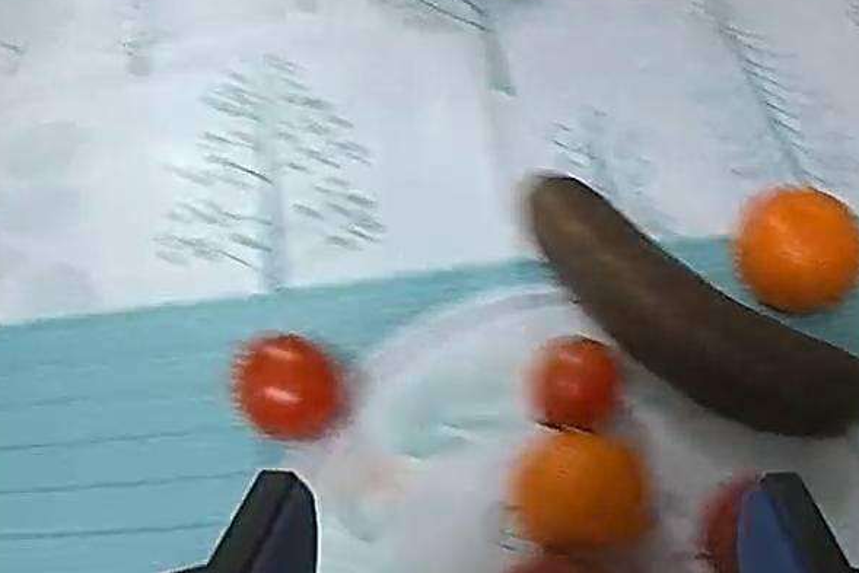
**If the wrist camera were aimed at the blackened banana at (703, 330), which way should it pan to aim at the tomato at (289, 385), right or left?**
left

**If the tomato at (289, 385) tows the blackened banana at (703, 330) behind it, which way is the pair heading in the image, left or right?**
left

